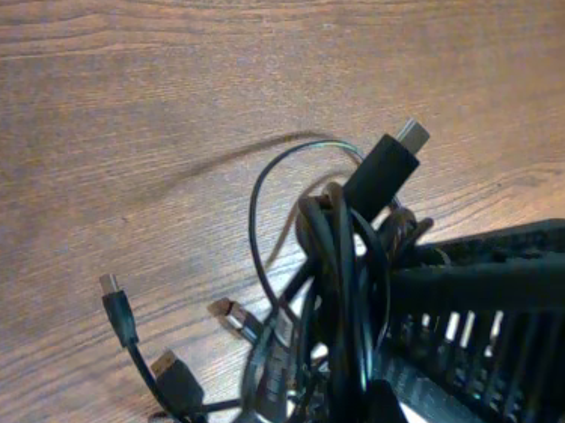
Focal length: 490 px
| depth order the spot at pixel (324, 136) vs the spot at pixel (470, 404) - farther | The spot at pixel (324, 136). |
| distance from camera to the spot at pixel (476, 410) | 10.4 cm. |
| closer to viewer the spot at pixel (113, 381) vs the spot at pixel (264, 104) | The spot at pixel (113, 381). |
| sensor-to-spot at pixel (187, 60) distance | 28.5 cm. |
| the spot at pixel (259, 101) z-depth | 30.9 cm. |
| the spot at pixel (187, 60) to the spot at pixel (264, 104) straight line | 5.1 cm. |
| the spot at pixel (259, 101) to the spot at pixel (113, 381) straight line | 17.9 cm. |
